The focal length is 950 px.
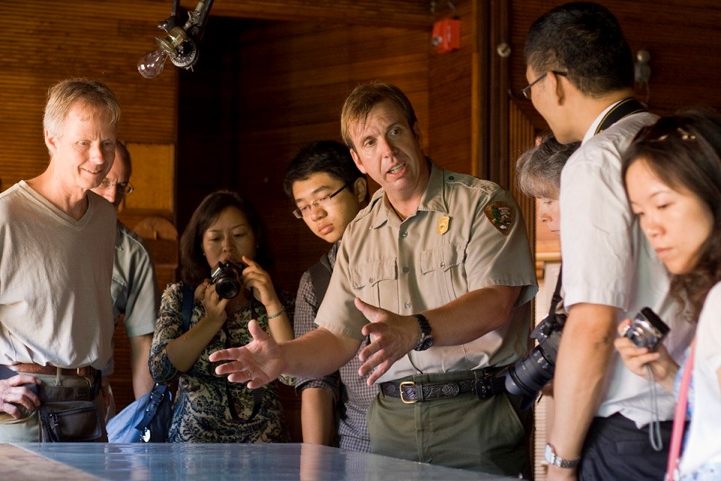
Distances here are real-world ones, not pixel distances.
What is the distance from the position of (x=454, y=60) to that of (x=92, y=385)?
265cm

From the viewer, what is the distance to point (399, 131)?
2.71 meters

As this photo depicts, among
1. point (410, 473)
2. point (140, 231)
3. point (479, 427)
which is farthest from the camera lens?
point (140, 231)

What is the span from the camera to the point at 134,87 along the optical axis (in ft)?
15.2

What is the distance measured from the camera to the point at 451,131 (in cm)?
476

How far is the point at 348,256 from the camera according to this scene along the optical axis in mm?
2758

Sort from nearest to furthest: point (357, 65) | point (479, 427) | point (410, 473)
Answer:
1. point (410, 473)
2. point (479, 427)
3. point (357, 65)

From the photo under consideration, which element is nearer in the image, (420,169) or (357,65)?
(420,169)

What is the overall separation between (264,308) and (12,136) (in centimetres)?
187

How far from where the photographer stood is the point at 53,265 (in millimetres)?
2766

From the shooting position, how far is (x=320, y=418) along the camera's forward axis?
10.0ft

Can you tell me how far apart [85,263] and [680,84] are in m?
3.26

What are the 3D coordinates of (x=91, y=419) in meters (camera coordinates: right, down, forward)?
(-0.80, 0.53, 2.81)

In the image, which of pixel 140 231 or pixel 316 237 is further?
pixel 316 237

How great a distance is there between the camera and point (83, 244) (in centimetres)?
287

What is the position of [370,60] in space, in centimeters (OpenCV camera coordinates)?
(6, -102, 534)

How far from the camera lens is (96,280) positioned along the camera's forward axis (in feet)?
9.50

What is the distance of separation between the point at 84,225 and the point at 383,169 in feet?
3.12

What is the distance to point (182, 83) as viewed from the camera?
5.93 metres

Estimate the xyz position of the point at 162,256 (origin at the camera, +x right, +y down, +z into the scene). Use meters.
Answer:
(-0.96, 0.08, 4.59)

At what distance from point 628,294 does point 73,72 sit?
348 cm

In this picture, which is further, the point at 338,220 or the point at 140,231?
the point at 140,231

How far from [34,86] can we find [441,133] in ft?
6.61
